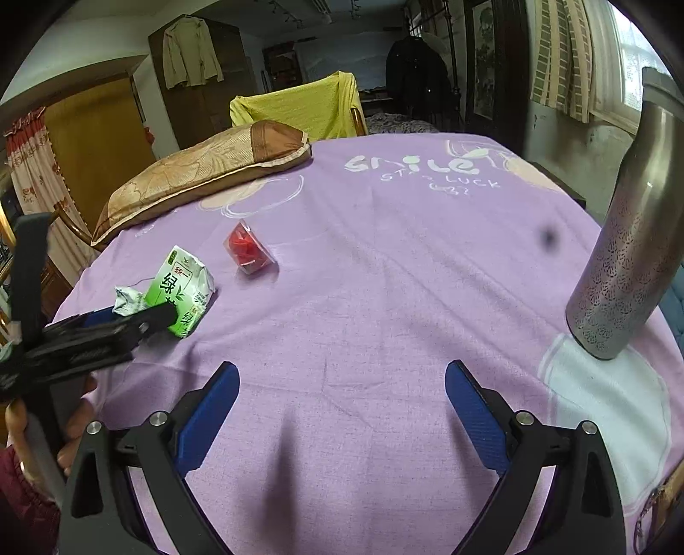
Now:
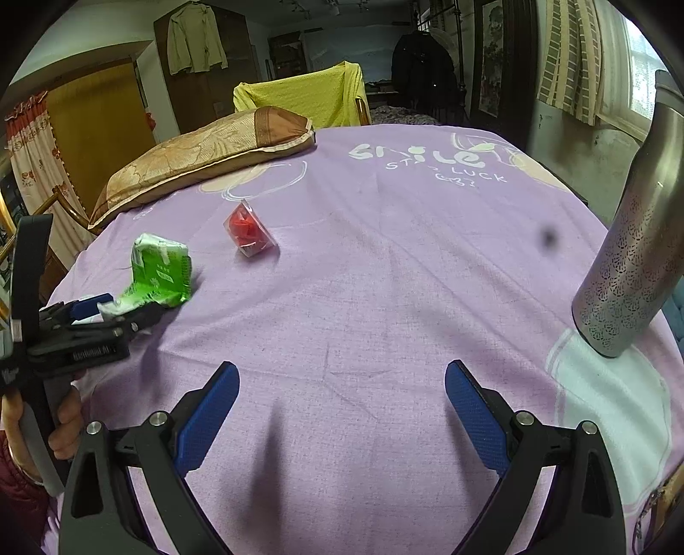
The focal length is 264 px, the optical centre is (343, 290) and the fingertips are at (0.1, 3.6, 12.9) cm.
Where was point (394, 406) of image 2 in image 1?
[389, 416]
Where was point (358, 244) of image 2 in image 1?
[354, 259]
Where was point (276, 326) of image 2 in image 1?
[277, 342]
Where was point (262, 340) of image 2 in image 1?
[263, 355]
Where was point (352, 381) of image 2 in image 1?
[349, 393]
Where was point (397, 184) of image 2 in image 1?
[391, 196]
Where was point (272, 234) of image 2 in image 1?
[271, 251]
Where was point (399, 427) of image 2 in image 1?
[394, 435]
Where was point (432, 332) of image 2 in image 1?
[425, 343]
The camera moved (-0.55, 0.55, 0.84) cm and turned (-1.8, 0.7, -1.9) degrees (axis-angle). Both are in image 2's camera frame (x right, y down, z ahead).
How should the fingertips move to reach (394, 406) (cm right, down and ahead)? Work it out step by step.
In image 1: (389, 416)
Lens distortion: small
Corrected for the turn = (389, 416) rotated by (1.8, -0.7, 1.9) degrees = (381, 407)
Disparity in x = 381 − 394 = -13 px
Pixels from centre = 381 − 343 = 38 px
Depth = (focal length × move right − pixels from centre × move ahead) ÷ disparity = (264 × (-0.55) − 38 × 0.84) ÷ (-13) = (-145.2 − 31.92) ÷ (-13) = -177.12 ÷ (-13) = 13.6 cm
Right of the camera ≈ 2.9 cm
Down from the camera ≈ 6.5 cm
Offset = (right, down, depth) − fingertips = (2.9, 6.5, 13.6) − (0.1, 3.6, 12.9) = (2.8, 2.9, 0.7) cm
Between the fingers? no
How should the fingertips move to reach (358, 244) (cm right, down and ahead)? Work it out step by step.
In image 1: (354, 259)
Lens distortion: small
Corrected for the turn = (354, 259) rotated by (1.8, -0.7, 1.9) degrees = (352, 251)
Disparity in y = 251 − 244 = 7 px, too small to triangulate
Depth ≈ 23.0 cm
Right of the camera = (x − centre x) × depth ÷ focal length = (358 − 343) × 23.0 ÷ 264 = 1.3 cm
Down from the camera = (y − centre y) × depth ÷ focal length = (244 − 290) × 23.0 ÷ 264 = -4.0 cm
Offset = (right, down, depth) − fingertips = (1.3, -4.0, 23.0) − (0.1, 3.6, 12.9) = (1.2, -7.6, 10.1) cm
Between the fingers? no
